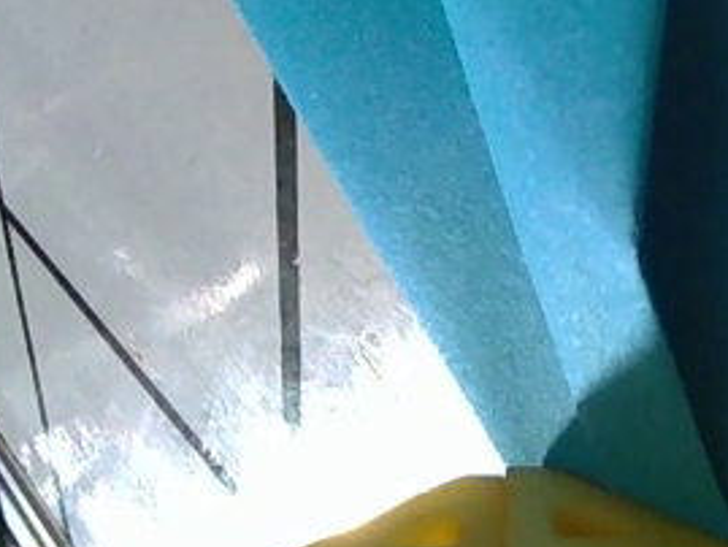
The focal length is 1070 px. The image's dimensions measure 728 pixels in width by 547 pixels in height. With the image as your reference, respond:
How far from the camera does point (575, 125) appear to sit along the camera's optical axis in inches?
2.66

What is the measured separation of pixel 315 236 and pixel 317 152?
10 millimetres

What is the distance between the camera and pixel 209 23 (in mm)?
112

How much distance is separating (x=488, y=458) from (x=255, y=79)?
0.143ft

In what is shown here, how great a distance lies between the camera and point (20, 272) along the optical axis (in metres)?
0.218

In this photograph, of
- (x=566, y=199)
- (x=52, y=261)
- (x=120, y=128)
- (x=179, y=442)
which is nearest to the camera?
(x=566, y=199)

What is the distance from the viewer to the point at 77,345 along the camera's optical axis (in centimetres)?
20.4

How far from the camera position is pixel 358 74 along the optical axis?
8.8 centimetres

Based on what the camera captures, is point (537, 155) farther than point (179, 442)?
No

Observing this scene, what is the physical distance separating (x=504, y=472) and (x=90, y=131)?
8.6cm

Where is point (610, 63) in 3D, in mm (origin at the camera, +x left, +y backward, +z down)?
(-15, -63, -13)

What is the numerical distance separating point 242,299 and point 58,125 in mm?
52

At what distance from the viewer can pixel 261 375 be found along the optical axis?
13.7 cm

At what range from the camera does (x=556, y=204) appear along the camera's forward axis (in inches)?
2.86

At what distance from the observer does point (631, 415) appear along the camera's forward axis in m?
0.077

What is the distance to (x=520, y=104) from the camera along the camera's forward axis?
0.233 feet

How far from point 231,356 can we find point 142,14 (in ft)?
0.147

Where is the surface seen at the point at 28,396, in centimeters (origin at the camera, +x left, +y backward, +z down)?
(7.5, -25.5, 2.7)

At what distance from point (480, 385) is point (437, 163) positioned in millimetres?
20

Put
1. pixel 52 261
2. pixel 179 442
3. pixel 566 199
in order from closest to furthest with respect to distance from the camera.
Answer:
pixel 566 199
pixel 179 442
pixel 52 261

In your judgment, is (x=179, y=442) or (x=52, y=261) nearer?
(x=179, y=442)

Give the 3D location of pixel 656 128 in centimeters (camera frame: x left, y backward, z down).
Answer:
(-1.8, -6.4, -0.9)

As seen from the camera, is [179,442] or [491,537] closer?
[491,537]
